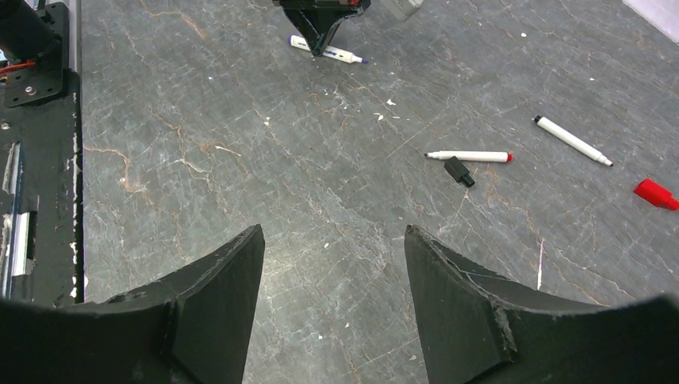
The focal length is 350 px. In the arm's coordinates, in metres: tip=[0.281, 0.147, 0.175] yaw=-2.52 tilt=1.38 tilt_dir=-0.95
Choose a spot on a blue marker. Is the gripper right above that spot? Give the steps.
Blue marker: pixel (333, 52)
Where the gripper would land: (342, 304)
Error right in the image: about -0.009 m
Error up in the image: about 0.305 m
Image right, in the arm's axes = (cos(yaw), sin(yaw)) = (cos(-2.52), sin(-2.52)) = (-0.813, -0.582)
Image up, in the arm's axes = (-sin(yaw), cos(yaw)) = (0.582, -0.813)
Move = error right * image right + error up * image up = -0.009 * (-0.813, -0.582) + 0.305 * (0.582, -0.813) = (0.185, -0.243) m
Goal = tip + move = (0.281, 0.147) + (0.185, -0.243) = (0.466, -0.096) m
Distance to move = sqrt(0.185^2 + (-0.243)^2) = 0.305 m
Lined up (within 0.02 m)? 0.305 >= 0.02, so no
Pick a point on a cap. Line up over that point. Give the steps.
Cap: pixel (649, 190)
Where the gripper would land: (342, 304)
Error right in the image: about 0.285 m
Error up in the image: about 0.096 m
Image right, in the arm's axes = (cos(yaw), sin(yaw)) = (cos(-2.52), sin(-2.52)) = (-0.813, -0.582)
Image up, in the arm's axes = (-sin(yaw), cos(yaw)) = (0.582, -0.813)
Move = error right * image right + error up * image up = 0.285 * (-0.813, -0.582) + 0.096 * (0.582, -0.813) = (-0.176, -0.244) m
Goal = tip + move = (0.281, 0.147) + (-0.176, -0.244) = (0.105, -0.097) m
Distance to move = sqrt((-0.176)^2 + (-0.244)^2) = 0.301 m
Lined up before moving (within 0.02 m)? 0.301 >= 0.02, so no
